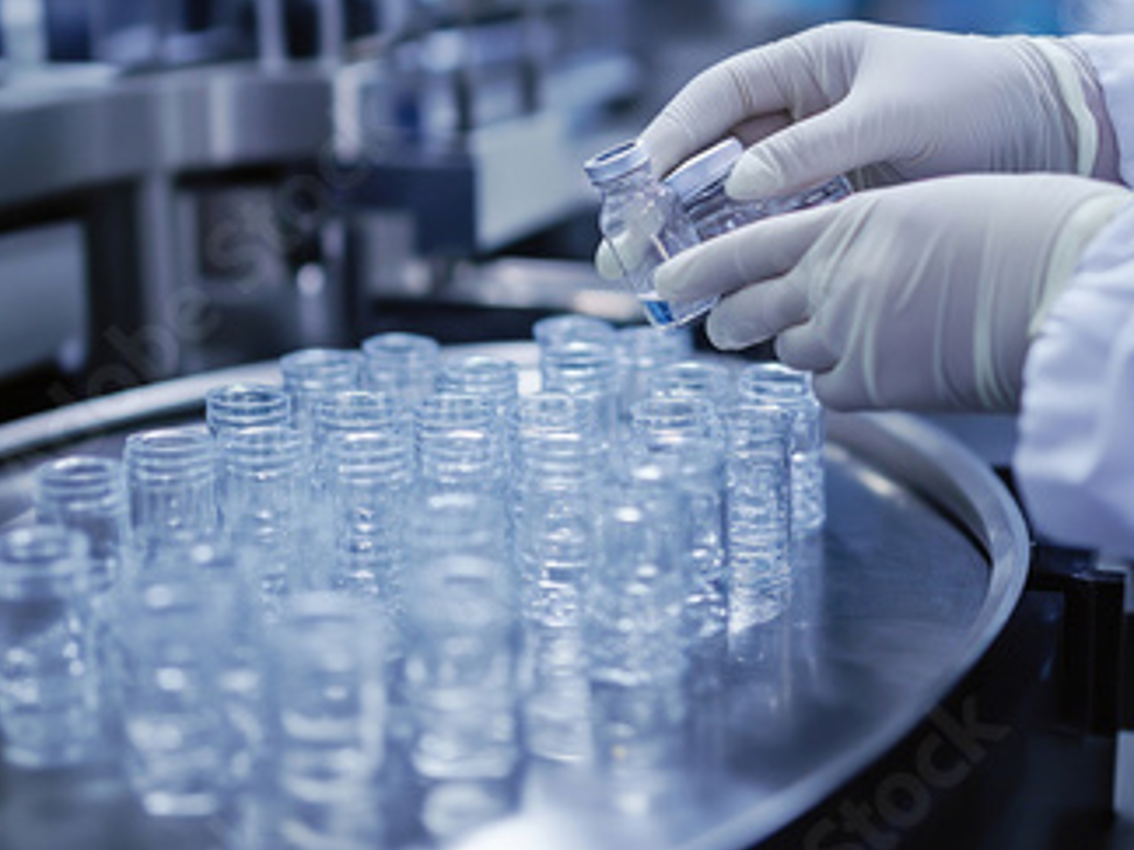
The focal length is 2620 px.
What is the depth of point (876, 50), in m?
0.948
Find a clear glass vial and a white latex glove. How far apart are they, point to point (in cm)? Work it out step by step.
Clear glass vial: at (642, 229), depth ≈ 89.5 cm
White latex glove: at (887, 110), depth ≈ 91.1 cm
Difference in the image plane ≈ 9.5 cm
Depth difference = 91.1 - 89.5 = 1.6 cm
Straight-line distance = sqrt(difference in the image plane^2 + depth difference^2) = sqrt(9.5^2 + 1.6^2) = 9.6 cm
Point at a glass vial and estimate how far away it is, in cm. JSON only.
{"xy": [757, 515], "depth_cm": 86.0}
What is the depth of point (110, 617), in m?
0.756
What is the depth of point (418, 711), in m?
0.744
